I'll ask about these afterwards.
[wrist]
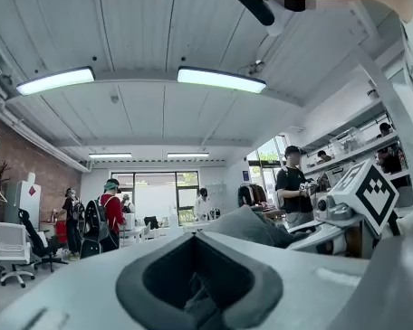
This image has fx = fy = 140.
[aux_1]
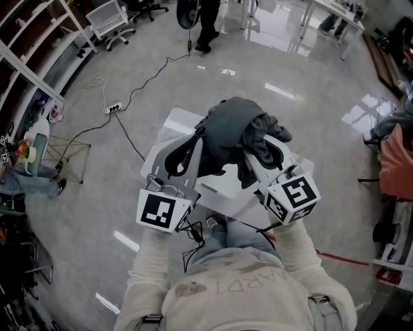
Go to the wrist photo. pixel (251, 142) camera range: 428 cm.
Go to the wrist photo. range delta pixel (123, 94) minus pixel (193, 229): -55 cm.
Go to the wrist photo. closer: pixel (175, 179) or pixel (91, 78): Pixel (91, 78).
